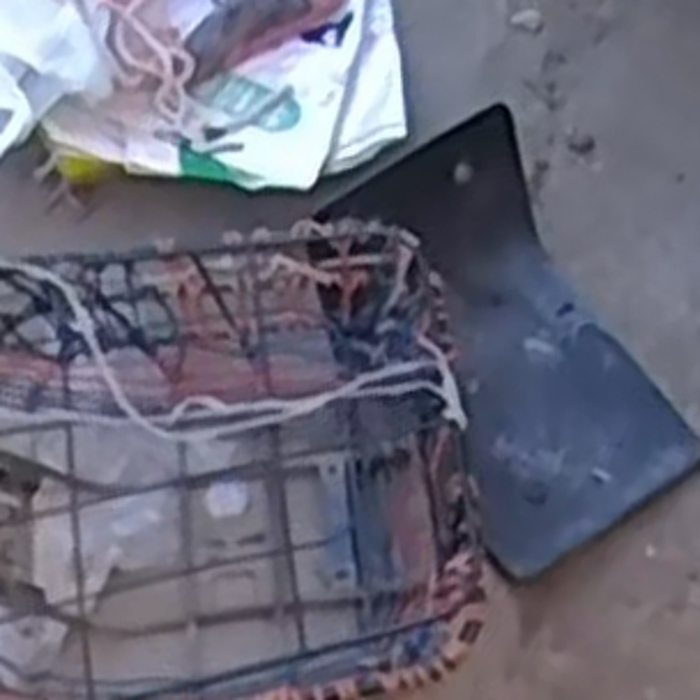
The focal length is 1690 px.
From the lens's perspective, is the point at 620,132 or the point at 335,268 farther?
the point at 620,132

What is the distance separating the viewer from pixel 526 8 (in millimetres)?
1308

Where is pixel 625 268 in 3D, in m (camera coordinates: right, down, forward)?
(0.203, -0.060, 1.237)

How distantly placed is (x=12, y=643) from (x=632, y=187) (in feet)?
1.81

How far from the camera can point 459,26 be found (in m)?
1.29

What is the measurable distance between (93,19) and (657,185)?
434 mm

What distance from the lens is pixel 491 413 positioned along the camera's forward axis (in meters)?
1.17

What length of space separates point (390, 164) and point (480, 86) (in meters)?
0.14

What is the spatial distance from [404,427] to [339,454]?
4.7 cm

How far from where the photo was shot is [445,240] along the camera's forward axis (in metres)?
1.18

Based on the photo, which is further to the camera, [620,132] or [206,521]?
[620,132]

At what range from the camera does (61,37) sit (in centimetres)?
115.1

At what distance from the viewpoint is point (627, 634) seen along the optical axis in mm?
1119

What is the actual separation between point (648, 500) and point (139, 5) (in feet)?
1.61

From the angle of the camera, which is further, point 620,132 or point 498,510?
point 620,132

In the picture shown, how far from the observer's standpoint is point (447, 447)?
1009mm

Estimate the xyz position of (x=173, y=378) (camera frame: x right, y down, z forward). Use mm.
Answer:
(-118, 19, 1162)

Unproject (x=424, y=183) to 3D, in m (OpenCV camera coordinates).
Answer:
(0.051, -0.114, 1.157)

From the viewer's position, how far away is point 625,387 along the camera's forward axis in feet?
3.88

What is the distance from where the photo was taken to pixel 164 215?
1182 mm

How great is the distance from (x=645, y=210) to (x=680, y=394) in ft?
0.51
